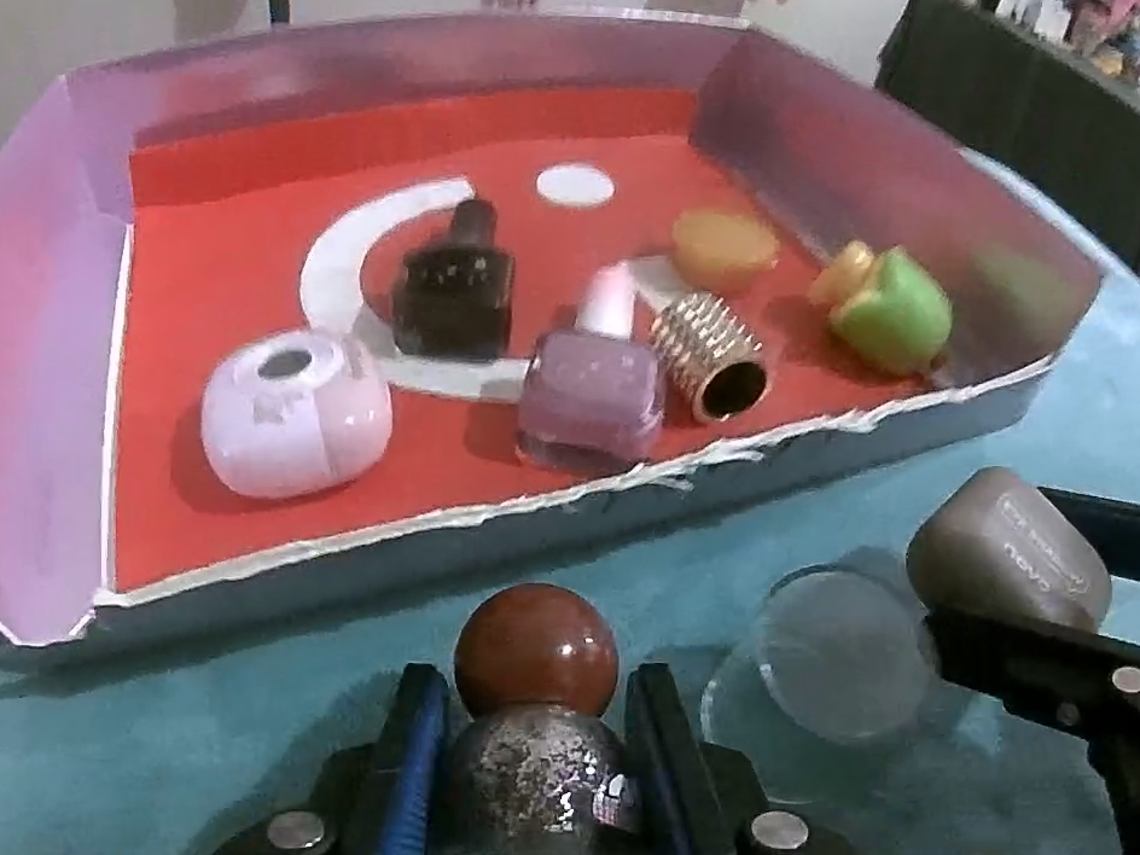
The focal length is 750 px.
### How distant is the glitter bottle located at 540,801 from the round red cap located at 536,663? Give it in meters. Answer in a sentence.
The estimated distance from the glitter bottle located at 540,801 to the round red cap located at 536,663 is 0.022m.

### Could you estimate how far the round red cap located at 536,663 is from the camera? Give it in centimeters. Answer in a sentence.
The distance from the camera to the round red cap located at 536,663 is 10.8cm.

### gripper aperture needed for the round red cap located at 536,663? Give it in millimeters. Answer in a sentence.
The real width of the round red cap located at 536,663 is roughly 25mm.

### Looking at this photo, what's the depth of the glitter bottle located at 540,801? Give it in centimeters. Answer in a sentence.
In this image, the depth of the glitter bottle located at 540,801 is roughly 9.3cm.

